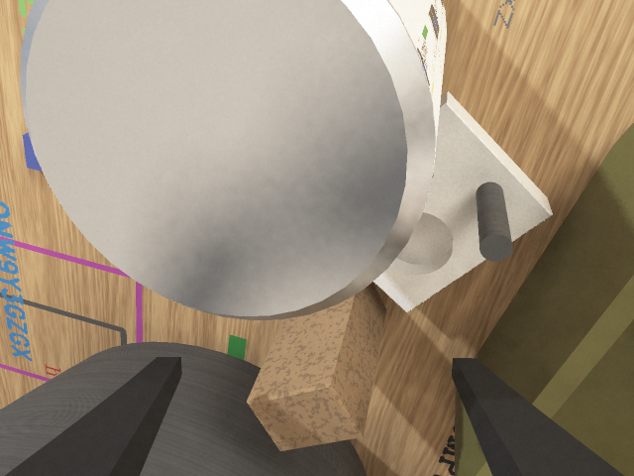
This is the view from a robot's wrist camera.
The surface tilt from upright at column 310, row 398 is 90°.
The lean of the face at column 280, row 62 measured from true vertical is 90°.
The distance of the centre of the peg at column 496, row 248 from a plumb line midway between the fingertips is 6cm.
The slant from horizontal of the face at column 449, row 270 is 1°.
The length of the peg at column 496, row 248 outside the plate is 4cm.
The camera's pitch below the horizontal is 58°.
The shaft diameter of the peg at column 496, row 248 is 1cm.
